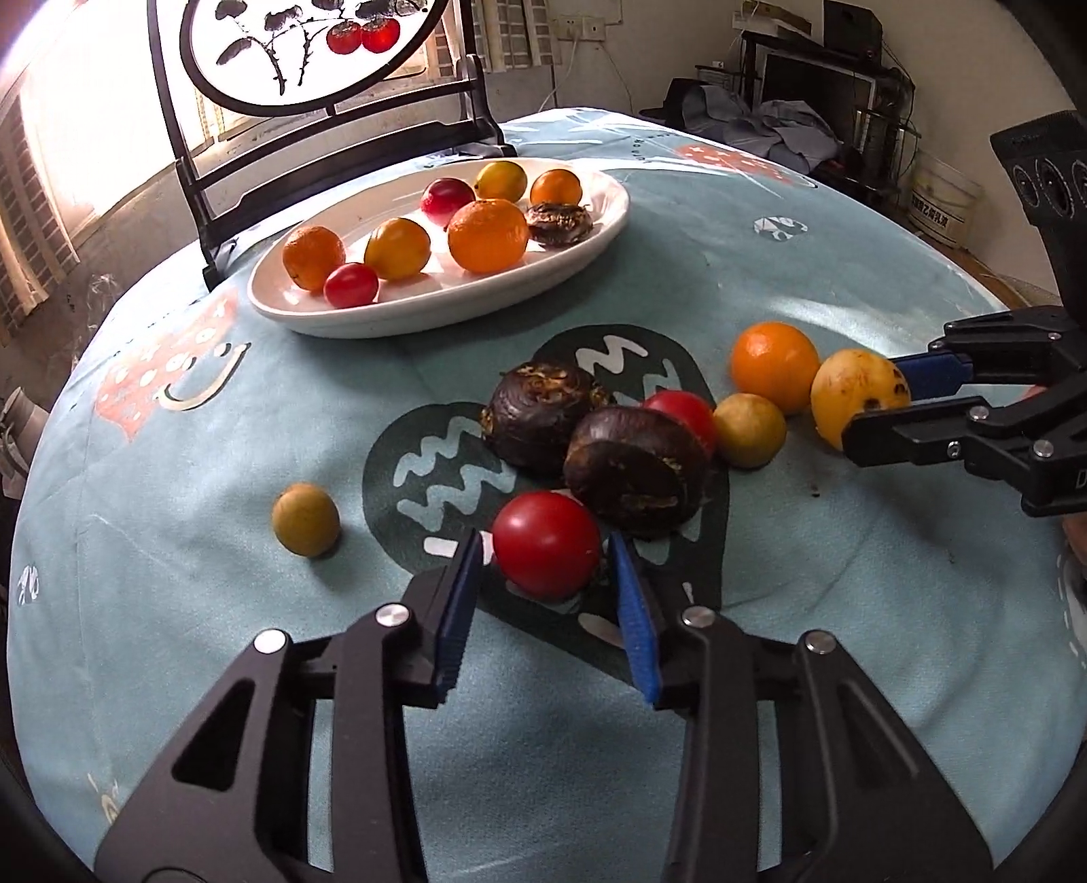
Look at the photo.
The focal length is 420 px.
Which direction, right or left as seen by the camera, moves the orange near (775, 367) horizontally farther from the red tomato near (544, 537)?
right

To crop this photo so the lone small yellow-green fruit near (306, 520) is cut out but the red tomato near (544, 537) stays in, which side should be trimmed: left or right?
left

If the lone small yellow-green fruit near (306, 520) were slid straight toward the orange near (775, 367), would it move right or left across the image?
right

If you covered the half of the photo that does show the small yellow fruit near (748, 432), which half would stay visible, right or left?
left

